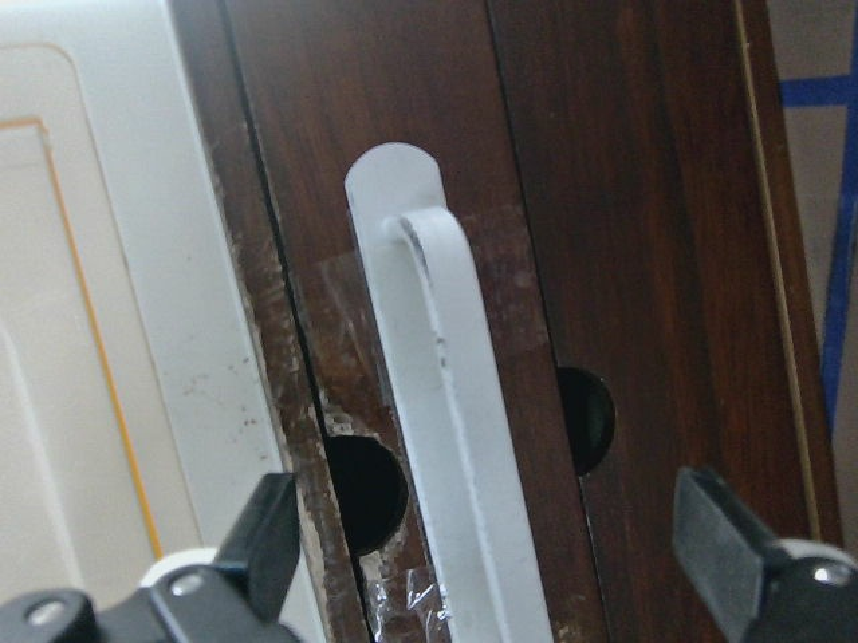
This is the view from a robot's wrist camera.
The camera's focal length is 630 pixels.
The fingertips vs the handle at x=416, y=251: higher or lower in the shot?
lower
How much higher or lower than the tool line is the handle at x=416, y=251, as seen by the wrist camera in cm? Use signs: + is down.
-5.4
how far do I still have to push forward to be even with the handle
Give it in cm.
1.3
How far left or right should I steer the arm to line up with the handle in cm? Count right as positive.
-1.8
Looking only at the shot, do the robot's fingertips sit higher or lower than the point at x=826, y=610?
higher
